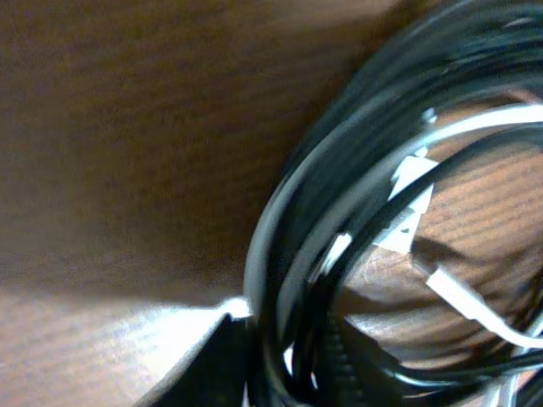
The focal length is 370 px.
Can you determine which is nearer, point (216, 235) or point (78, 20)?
point (78, 20)

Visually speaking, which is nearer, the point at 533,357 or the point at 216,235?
the point at 216,235

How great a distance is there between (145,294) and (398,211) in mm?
71

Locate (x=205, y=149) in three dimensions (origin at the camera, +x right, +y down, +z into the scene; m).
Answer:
(-0.016, -0.013, 0.088)

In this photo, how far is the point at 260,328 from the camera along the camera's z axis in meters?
0.099

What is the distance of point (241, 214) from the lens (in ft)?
0.315

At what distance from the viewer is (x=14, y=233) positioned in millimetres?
85

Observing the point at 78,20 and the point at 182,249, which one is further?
the point at 182,249

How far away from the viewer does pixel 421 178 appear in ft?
0.321

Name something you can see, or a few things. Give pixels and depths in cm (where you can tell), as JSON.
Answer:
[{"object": "whitish cord", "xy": [463, 300]}, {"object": "coil", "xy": [308, 215], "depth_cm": 9.4}]

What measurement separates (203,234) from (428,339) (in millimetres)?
92

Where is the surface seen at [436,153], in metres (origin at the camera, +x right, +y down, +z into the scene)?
(0.045, -0.014, 0.098)

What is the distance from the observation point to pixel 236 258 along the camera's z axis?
0.100 meters

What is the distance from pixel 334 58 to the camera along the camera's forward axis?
86mm

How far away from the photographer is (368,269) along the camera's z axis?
0.112 metres

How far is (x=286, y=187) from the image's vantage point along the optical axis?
92mm

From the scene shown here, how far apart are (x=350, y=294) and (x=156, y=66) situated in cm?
8.4

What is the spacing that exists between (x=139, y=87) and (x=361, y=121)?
52 millimetres
